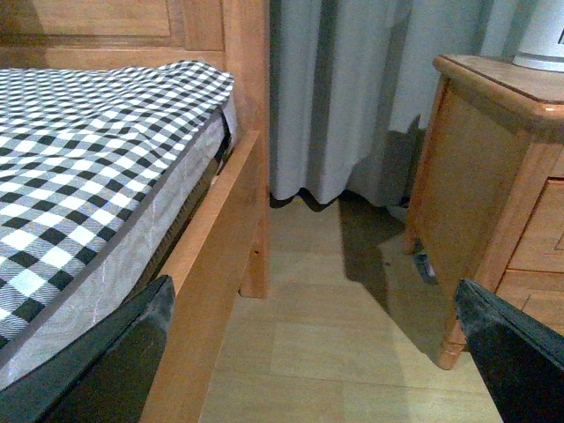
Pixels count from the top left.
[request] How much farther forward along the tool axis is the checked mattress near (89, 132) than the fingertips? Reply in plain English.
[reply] In the gripper's forward direction, the gap from the tips to the checked mattress near (89, 132) measures 21.6 cm.
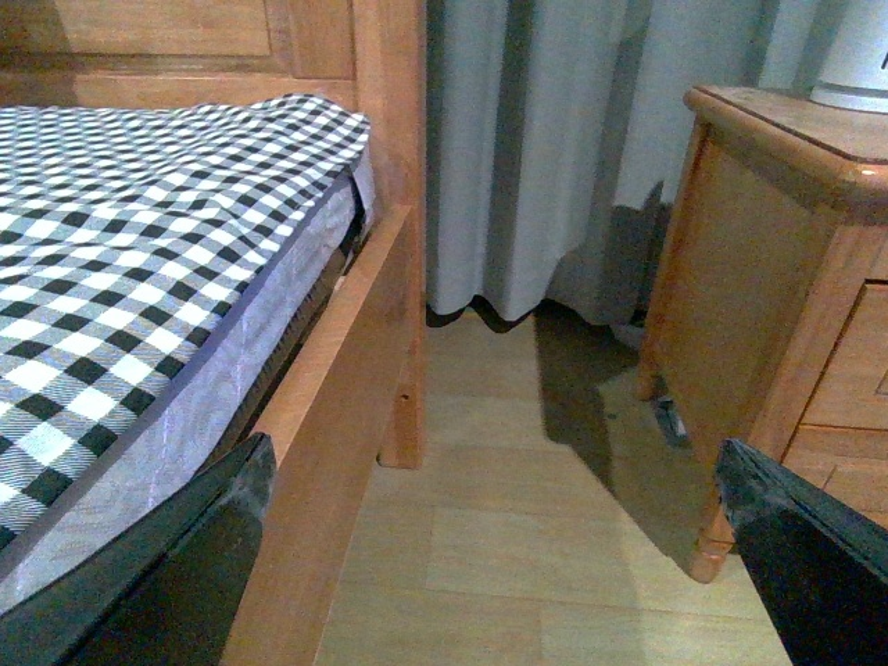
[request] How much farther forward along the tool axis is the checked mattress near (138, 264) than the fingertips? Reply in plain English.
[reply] In the gripper's forward direction, the gap from the tips to the checked mattress near (138, 264) measures 15.3 cm.
